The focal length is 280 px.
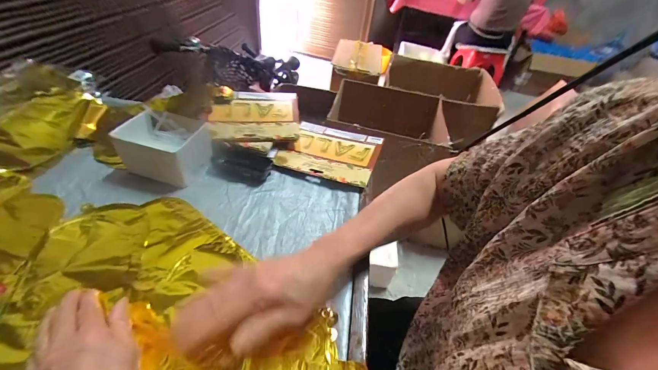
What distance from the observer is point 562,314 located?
172mm

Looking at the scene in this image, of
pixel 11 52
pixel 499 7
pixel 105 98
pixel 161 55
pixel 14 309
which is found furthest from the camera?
pixel 499 7

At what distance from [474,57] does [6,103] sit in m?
2.645

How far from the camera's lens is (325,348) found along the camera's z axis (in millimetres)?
315

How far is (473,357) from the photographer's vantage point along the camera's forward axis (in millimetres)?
231

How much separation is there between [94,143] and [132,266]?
0.309m

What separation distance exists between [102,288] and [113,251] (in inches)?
1.99

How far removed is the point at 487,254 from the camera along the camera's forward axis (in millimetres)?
281

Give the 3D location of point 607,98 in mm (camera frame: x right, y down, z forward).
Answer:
(227, -71, 227)

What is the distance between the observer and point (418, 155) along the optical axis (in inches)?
39.03

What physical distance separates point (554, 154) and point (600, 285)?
13.4 cm

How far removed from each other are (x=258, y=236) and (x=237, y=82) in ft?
2.896

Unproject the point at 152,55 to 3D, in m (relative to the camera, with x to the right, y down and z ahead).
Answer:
(-0.577, -0.424, 0.913)

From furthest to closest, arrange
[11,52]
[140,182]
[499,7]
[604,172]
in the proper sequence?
1. [499,7]
2. [11,52]
3. [140,182]
4. [604,172]

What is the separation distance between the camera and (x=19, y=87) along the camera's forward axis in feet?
1.834

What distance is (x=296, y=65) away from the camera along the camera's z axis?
1968mm

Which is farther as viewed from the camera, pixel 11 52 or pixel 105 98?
pixel 11 52

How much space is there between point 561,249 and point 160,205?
0.492 m

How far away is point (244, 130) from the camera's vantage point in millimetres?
551

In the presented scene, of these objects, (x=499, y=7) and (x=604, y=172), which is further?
(x=499, y=7)

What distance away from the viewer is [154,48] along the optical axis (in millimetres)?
894

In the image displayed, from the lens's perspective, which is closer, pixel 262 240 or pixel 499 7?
pixel 262 240

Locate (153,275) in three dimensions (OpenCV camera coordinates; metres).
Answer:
(-0.230, 0.119, 0.365)
